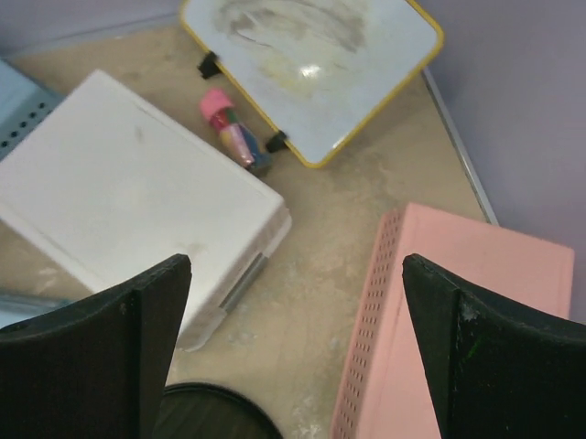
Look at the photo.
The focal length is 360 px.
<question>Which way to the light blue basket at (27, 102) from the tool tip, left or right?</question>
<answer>left</answer>
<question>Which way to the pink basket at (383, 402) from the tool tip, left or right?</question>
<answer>right</answer>
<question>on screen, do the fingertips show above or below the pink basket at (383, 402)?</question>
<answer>above</answer>
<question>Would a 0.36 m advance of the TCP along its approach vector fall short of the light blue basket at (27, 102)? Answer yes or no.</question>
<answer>no</answer>
